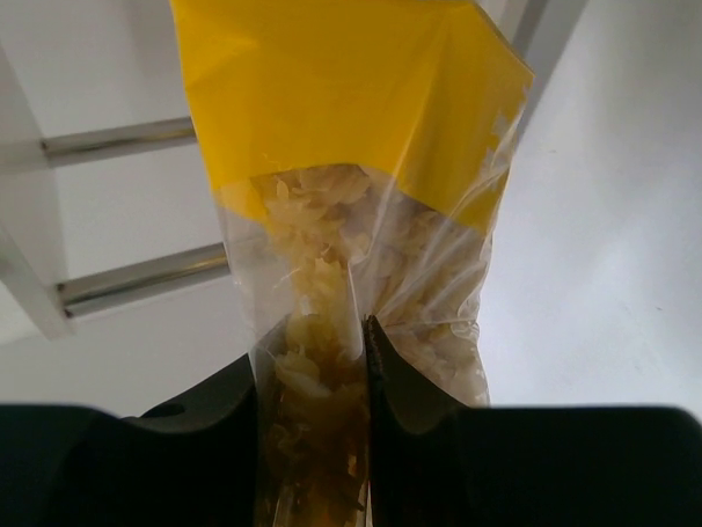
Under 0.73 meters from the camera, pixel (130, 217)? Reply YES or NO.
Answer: YES.
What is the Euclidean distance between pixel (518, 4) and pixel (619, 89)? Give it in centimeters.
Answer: My estimate is 8.3 centimeters.
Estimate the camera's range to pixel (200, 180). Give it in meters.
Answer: Roughly 0.580 meters.
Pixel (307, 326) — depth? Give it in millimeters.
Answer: 99 millimeters from the camera.
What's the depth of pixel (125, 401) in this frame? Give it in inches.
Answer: Close to 23.7 inches.
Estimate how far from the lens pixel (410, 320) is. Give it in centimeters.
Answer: Roughly 15.5 centimeters from the viewpoint.
